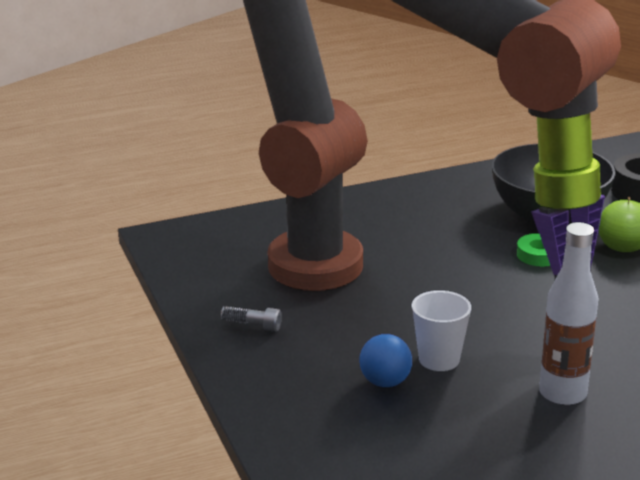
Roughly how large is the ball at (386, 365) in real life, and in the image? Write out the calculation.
True size ≈ 6.5 cm
Opposite edges: (386, 334), (386, 386)
Apparent size = 386 - 334 = 52 px
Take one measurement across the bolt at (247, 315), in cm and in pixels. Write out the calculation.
True size ≈ 8.6 cm
Opposite edges: (221, 312), (280, 321)
Apparent size = √((280 - 221)² + (321 - 312)²) = 60 px
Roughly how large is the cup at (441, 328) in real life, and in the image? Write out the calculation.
True size ≈ 10.4 cm
Opposite edges: (441, 291), (441, 370)
Apparent size = 370 - 291 = 79 px
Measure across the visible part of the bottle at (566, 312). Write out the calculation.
True size ≈ 5.9 cm
Opposite edges: (546, 311), (596, 315)
Apparent size = √((596 - 546)² + (315 - 311)²) = 50 px
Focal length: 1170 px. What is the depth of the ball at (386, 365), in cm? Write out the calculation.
Depth = focal length · true size / apparent size = 1170 · 6.5 / 52 = 146.2 cm
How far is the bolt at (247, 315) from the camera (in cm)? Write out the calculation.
Depth = focal length · true size / apparent size = 1170 · 8.6 / 60 = 167.7 cm
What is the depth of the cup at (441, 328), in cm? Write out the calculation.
Depth = focal length · true size / apparent size = 1170 · 10.4 / 79 = 154.0 cm
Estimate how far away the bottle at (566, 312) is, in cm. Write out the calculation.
Depth = focal length · true size / apparent size = 1170 · 5.9 / 50 = 138.1 cm
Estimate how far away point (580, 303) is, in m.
1.392
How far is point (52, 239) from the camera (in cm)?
370.7
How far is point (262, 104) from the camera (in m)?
4.682
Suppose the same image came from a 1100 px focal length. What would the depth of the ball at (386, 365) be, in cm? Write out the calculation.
Depth = focal length · true size / apparent size = 1100 · 6.5 / 52 = 137.5 cm
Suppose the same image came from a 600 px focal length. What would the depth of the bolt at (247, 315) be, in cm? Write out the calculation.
Depth = focal length · true size / apparent size = 600 · 8.6 / 60 = 86.0 cm
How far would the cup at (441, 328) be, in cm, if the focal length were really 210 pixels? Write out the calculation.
Depth = focal length · true size / apparent size = 210 · 10.4 / 79 = 27.6 cm
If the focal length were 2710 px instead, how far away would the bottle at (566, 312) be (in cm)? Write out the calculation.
Depth = focal length · true size / apparent size = 2710 · 5.9 / 50 = 319.8 cm
